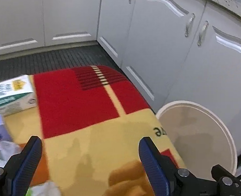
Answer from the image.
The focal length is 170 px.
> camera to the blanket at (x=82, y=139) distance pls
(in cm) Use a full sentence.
The camera sees the blanket at (x=82, y=139) at a depth of 22.5 cm.
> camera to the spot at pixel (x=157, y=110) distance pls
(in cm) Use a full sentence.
The camera sees the spot at pixel (x=157, y=110) at a depth of 91.1 cm.
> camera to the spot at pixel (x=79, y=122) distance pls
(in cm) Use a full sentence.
The camera sees the spot at pixel (x=79, y=122) at a depth of 24.4 cm.
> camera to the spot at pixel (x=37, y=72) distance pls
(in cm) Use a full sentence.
The camera sees the spot at pixel (x=37, y=72) at a depth of 106.7 cm.
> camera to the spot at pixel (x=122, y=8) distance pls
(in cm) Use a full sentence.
The camera sees the spot at pixel (x=122, y=8) at a depth of 96.3 cm.
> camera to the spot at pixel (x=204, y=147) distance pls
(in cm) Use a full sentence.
The camera sees the spot at pixel (x=204, y=147) at a depth of 46.7 cm.
